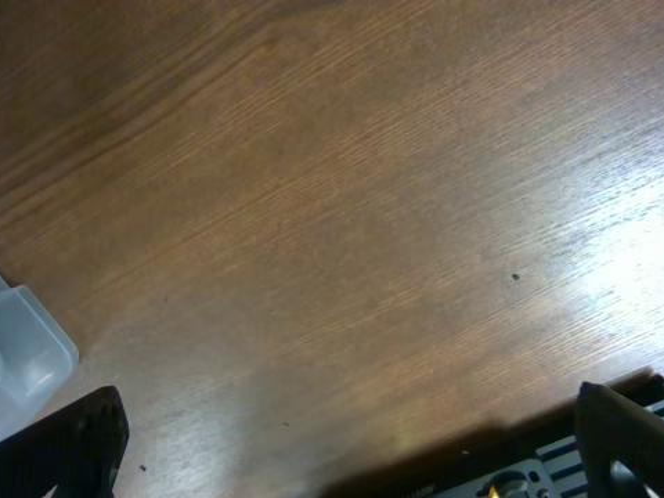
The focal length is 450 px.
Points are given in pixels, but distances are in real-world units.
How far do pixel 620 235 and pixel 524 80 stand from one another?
0.117 m

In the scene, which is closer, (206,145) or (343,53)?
(343,53)

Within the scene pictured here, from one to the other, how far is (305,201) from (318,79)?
2.93 inches

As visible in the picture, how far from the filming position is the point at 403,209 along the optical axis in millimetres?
286

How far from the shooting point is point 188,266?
31.1 centimetres

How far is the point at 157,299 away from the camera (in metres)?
0.322

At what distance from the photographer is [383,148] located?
275mm

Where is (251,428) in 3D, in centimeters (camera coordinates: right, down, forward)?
(-6.3, 14.0, 35.3)

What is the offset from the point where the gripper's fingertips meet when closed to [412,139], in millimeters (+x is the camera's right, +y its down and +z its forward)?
(48, -101, 176)

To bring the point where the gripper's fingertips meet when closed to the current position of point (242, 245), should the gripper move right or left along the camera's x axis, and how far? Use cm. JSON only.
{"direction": "left", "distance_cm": 6.1}

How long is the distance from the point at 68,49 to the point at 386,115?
0.196 metres

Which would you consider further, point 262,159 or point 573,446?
point 573,446

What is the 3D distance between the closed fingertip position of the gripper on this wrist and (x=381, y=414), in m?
0.263

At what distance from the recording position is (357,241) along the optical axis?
296 millimetres

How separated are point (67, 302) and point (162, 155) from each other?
0.136 meters

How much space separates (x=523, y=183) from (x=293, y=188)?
14.3cm

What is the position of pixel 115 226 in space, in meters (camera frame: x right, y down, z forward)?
(-0.147, -0.015, 0.306)

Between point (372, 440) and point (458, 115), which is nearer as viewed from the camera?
point (458, 115)

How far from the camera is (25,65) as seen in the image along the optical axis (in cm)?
27.7

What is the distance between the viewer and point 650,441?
0.228 feet

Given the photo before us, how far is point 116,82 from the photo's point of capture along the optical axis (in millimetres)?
275

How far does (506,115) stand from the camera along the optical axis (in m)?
0.262

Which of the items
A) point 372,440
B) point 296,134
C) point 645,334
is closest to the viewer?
point 296,134

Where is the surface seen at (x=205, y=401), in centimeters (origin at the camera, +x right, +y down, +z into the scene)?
(-9.8, 11.8, 34.8)

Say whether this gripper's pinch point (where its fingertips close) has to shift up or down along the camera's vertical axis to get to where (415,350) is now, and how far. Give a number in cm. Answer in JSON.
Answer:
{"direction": "down", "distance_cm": 3.8}

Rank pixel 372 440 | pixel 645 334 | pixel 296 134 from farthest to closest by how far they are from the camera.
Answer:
pixel 372 440 → pixel 645 334 → pixel 296 134

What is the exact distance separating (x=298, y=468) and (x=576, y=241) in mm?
271
